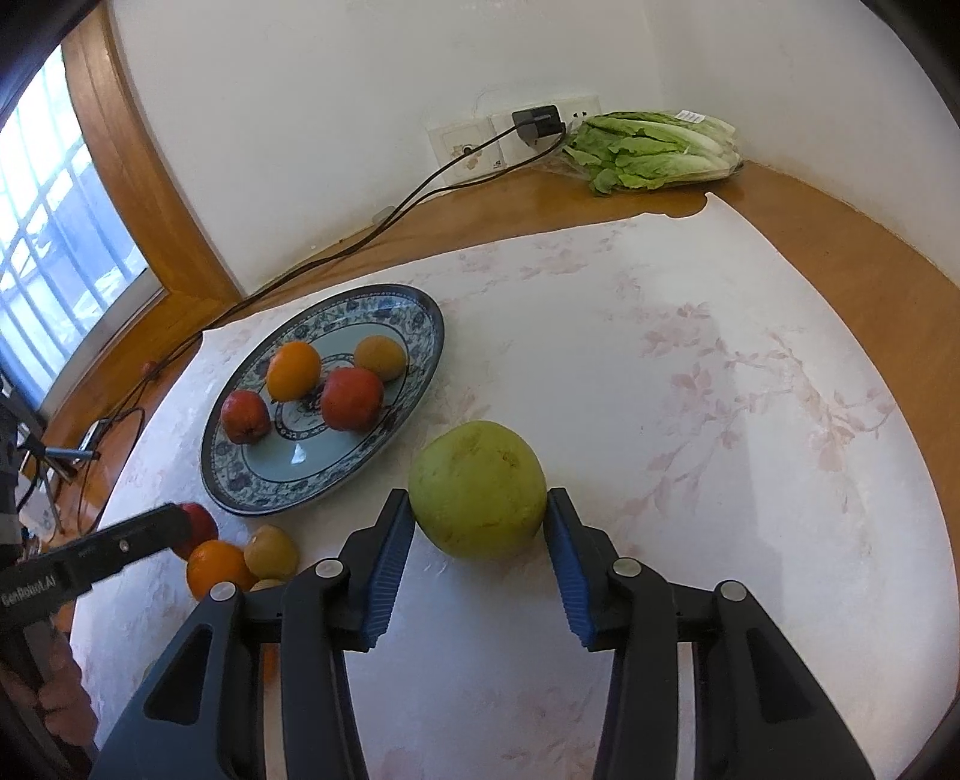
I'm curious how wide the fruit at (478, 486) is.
Approximately 1.6 in
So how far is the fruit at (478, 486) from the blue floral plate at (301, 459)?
Approximately 4.8 in
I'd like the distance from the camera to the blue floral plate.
Approximately 7.0 in
